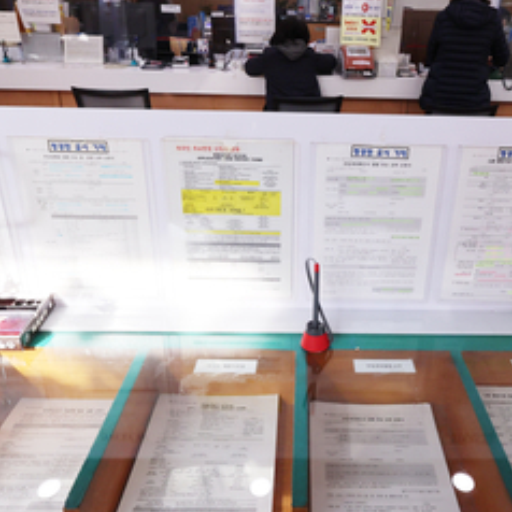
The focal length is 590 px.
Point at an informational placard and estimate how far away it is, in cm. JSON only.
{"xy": [375, 220], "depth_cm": 97.2}
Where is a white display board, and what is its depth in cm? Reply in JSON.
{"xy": [269, 207], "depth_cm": 94.9}
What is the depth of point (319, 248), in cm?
98.5
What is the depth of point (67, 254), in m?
0.97
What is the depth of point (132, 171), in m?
0.92
